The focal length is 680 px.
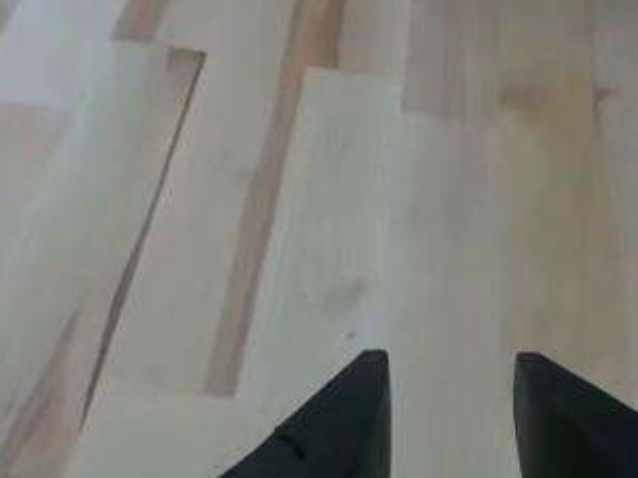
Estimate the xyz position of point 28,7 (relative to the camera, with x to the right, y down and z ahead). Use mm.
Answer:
(-128, -103, 317)

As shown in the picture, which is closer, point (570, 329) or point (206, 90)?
point (570, 329)

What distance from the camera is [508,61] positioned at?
0.310 metres

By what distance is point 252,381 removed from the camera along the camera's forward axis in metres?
0.220

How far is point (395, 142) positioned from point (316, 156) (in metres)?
0.034

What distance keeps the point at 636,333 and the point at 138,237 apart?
0.602 feet

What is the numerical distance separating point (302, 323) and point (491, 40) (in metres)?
0.175

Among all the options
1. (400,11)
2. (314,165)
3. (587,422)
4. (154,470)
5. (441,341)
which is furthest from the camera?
(400,11)

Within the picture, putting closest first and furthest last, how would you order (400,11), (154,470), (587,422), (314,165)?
(587,422)
(154,470)
(314,165)
(400,11)

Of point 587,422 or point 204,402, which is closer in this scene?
point 587,422

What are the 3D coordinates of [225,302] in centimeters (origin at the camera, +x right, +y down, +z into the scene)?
(-3.1, 2.2, 23.6)

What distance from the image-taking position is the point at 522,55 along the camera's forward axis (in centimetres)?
31.4

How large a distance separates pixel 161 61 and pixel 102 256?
0.100 m

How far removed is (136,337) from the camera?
22.8 centimetres

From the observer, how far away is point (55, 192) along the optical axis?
0.261m

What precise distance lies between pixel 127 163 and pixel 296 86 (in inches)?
3.07

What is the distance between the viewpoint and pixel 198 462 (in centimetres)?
20.5

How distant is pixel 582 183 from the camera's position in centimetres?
27.0

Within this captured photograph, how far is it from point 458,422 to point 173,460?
0.089m

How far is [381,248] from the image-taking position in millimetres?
250

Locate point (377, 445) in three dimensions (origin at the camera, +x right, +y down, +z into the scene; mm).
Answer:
(7, 25, 79)

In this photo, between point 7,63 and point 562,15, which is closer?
point 7,63

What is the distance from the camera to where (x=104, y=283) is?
0.239 m
